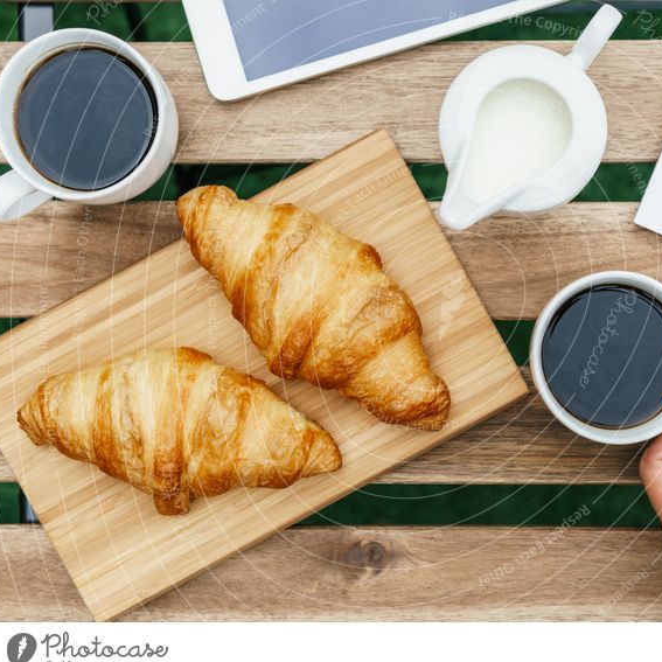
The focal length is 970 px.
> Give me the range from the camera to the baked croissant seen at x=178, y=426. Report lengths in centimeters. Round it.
Approx. 43 cm
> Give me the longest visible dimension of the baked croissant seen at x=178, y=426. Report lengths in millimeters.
Approx. 143 mm
